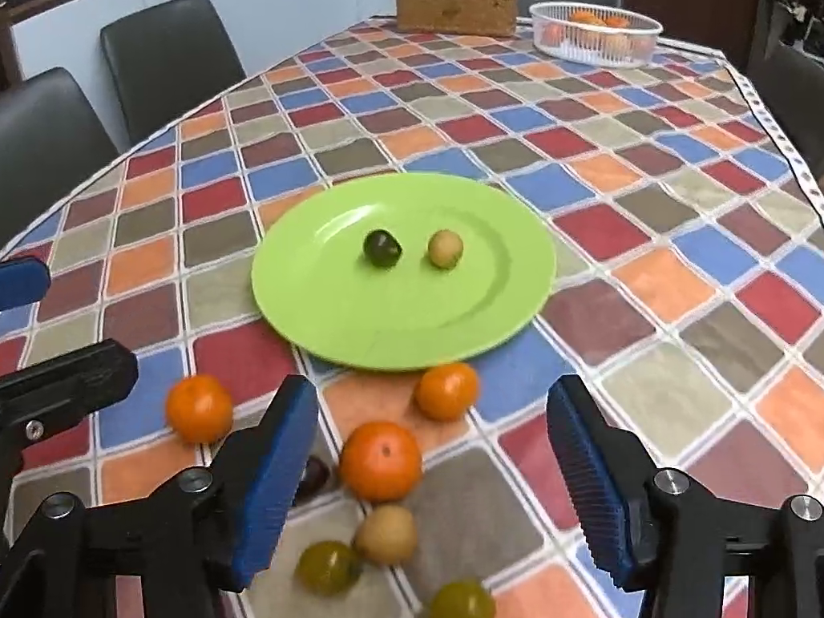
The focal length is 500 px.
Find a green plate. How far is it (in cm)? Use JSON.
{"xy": [409, 315], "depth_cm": 32.6}
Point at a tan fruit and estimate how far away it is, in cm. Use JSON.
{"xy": [386, 535], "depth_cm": 19.1}
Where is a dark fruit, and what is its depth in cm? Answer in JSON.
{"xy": [382, 250], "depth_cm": 35.5}
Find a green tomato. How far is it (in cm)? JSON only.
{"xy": [462, 608], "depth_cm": 16.3}
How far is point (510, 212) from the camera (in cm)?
39.6
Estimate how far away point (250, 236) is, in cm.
40.7
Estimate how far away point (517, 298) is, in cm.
32.0
